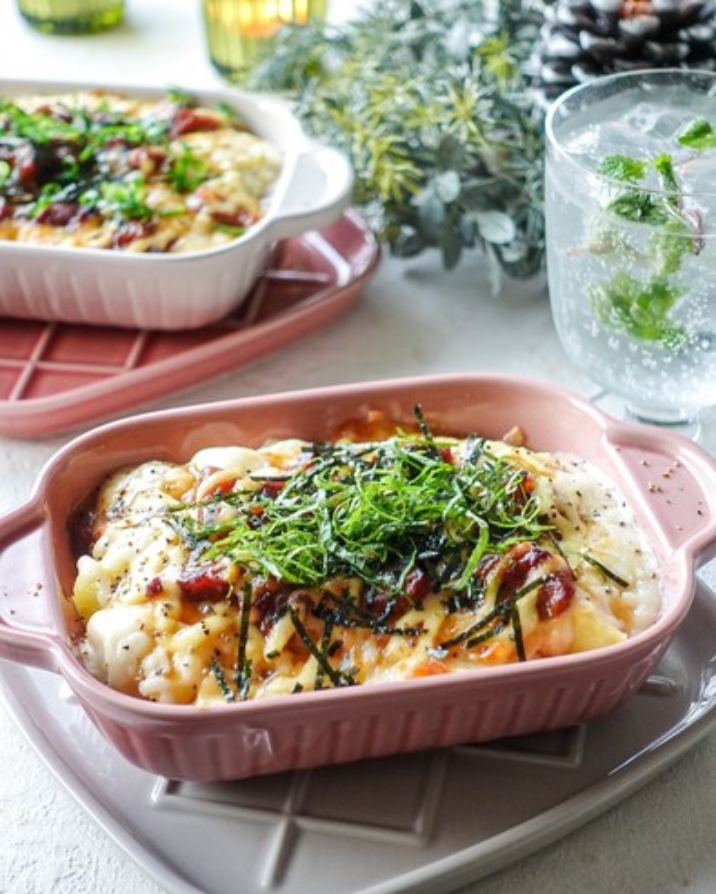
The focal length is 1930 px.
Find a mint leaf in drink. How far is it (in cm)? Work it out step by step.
Location: (638, 309)
Opposite edges: (591, 288), (687, 335)
Apparent span = √((687 − 591)² + (335 − 288)²) = 107 px
Real span ≈ 3.3 cm
Distance = focal length × real span / apparent span = 1930 × 3.3 / 107 = 59.5 cm
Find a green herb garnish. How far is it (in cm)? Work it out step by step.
Location: (378, 515)
Opposite edges: (204, 533), (535, 500)
Apparent span = √((535 − 204)² + (533 − 500)²) = 333 px
Real span ≈ 8.9 cm
Distance = focal length × real span / apparent span = 1930 × 8.9 / 333 = 51.6 cm
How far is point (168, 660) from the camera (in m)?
0.491
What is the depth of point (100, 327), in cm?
68.9
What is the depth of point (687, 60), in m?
0.667
